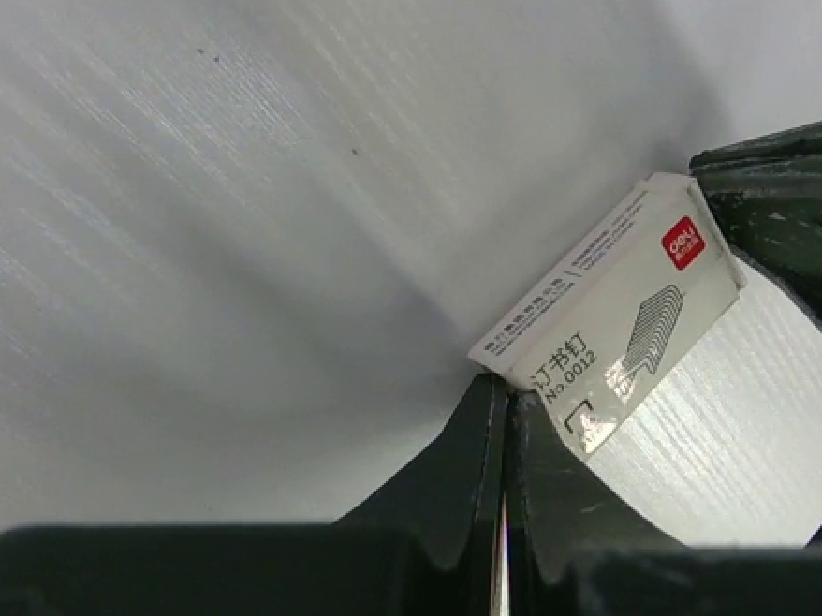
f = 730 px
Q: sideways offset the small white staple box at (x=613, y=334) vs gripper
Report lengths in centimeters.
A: right 2.1 cm
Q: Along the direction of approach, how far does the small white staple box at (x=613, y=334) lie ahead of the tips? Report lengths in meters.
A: 0.006 m
